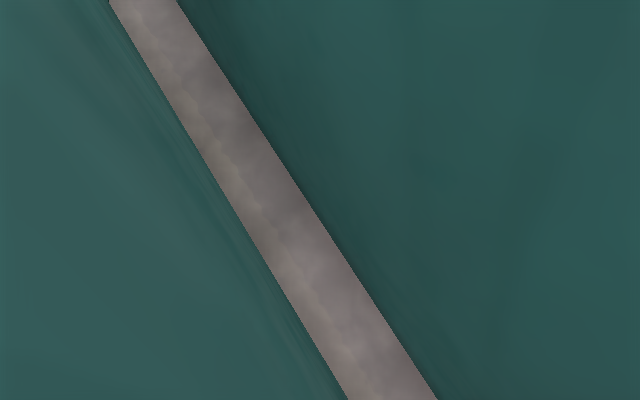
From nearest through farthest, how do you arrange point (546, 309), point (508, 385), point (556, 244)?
1. point (556, 244)
2. point (546, 309)
3. point (508, 385)

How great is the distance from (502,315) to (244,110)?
395mm

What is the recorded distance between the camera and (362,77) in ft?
0.487

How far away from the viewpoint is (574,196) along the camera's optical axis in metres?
0.087

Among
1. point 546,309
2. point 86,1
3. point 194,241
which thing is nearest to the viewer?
point 194,241

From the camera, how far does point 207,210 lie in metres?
0.130

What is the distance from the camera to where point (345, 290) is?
1.351ft

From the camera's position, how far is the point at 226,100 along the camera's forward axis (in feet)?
1.536

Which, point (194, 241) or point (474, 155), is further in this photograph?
point (474, 155)

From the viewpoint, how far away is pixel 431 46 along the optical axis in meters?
0.103

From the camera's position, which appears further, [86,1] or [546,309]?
[86,1]

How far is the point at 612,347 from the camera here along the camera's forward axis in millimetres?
104

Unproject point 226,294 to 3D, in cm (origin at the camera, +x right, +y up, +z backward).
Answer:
(-1.8, -1.9, -7.1)

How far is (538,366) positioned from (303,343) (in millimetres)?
118

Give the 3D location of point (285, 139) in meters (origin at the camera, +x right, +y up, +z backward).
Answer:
(-0.034, 0.060, -0.354)

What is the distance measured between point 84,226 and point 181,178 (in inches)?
3.38

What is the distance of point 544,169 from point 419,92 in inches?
1.83

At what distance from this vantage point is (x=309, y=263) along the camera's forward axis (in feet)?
1.371

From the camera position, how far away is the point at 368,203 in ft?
0.759

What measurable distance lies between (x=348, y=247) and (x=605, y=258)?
284 millimetres

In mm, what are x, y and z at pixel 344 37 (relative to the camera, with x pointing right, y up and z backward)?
(10, 65, -144)

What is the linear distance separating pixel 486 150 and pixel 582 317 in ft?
0.191
